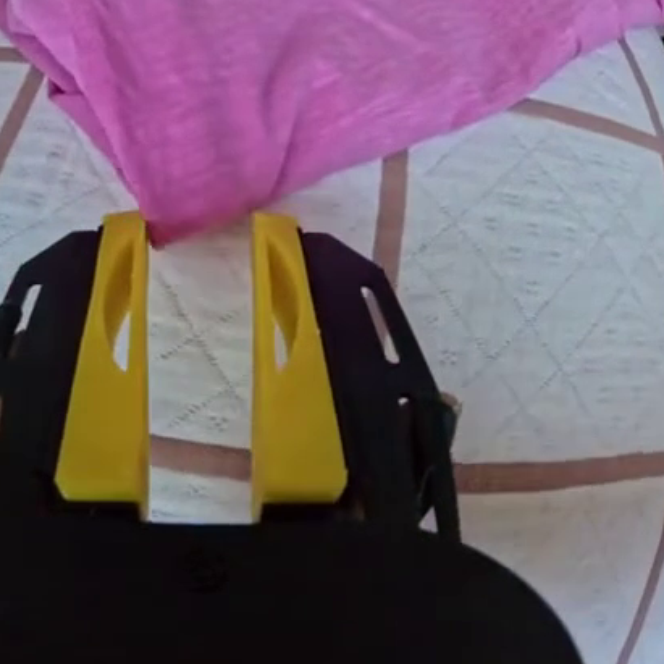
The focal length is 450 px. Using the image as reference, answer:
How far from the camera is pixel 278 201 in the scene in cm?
20.6

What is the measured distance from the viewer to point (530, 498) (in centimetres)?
20.7

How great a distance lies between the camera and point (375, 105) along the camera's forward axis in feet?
0.700

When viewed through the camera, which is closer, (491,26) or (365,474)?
(365,474)

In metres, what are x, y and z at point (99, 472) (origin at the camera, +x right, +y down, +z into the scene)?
(-0.034, 0.023, 0.063)

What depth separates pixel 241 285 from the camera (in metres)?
0.195

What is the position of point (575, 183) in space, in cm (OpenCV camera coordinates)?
(14.4, -7.4, 24.1)

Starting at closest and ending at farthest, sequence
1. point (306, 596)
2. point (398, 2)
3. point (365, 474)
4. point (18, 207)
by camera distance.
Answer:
point (306, 596)
point (365, 474)
point (18, 207)
point (398, 2)

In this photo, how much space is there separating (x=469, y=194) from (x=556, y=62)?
5.05 inches

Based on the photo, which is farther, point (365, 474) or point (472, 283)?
point (472, 283)

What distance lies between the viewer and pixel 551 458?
0.213m

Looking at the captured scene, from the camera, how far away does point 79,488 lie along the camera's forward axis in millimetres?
61

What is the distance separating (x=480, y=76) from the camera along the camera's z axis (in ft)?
0.760

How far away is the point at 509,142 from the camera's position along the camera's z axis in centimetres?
23.5

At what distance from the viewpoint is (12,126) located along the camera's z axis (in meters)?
0.182

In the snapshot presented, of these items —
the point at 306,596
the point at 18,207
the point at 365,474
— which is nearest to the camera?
the point at 306,596

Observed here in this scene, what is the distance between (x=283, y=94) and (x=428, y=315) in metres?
0.125

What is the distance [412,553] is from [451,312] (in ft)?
0.530

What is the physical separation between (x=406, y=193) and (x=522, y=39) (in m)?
0.144

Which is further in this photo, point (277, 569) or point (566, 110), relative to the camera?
point (566, 110)

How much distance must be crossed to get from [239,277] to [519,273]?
13.7 centimetres

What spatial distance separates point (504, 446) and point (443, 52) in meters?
0.205

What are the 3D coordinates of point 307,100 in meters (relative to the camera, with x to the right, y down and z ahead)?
(-0.007, -0.111, 0.204)
